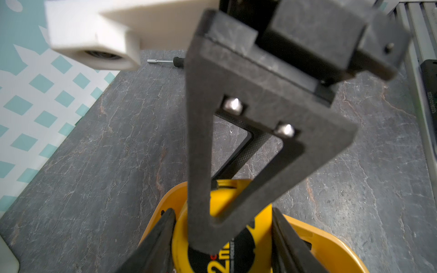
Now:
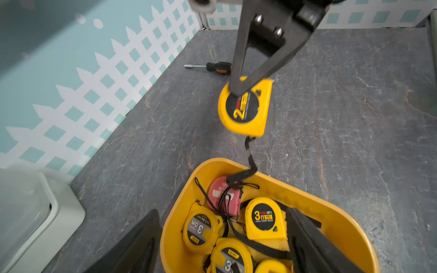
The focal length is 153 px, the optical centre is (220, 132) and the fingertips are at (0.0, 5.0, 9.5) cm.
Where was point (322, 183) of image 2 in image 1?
[308, 195]
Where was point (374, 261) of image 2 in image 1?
out of view
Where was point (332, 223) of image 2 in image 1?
[323, 246]
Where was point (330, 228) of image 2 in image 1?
[320, 250]
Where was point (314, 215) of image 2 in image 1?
[304, 237]
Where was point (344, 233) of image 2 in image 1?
[336, 256]
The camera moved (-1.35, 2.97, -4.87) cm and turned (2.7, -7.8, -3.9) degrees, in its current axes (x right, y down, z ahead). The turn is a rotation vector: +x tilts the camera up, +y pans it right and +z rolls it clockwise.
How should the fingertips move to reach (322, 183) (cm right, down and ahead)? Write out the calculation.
In image 1: (308, 195)
Lens distortion: small
With the camera's turn undone = (308, 195) rotated by (-2.7, 7.8, 3.9) degrees = (335, 217)
Shift in y = 217 - 183 = 34 px
Pixels from centre = 217 - 132 = 85 px
Depth = (focal length * move down - pixels from centre * move ahead) / shift = (153 * 2.97 - 85 * (-4.87)) / 34 = (454.41 - (-413.95)) / 34 = 868.36 / 34 = 25.5 cm
Right of the camera ~ 16.9 cm
Down from the camera ~ 8.1 cm
Offset = (right, down, depth) - fingertips = (16.9, 8.1, 25.5) - (0.0, 5.0, 9.5) = (16.9, 3.1, 16.0) cm
Between the fingers? no
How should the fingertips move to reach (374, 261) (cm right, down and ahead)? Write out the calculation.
In image 1: out of view, so can't triangulate
Depth by eye ~ 15.3 cm
Right of the camera ~ 15.4 cm
Down from the camera ~ 12.2 cm
Offset = (right, down, depth) - fingertips = (15.4, 12.2, 15.3) - (0.0, 5.0, 9.5) = (15.4, 7.2, 5.8) cm
Between the fingers? no
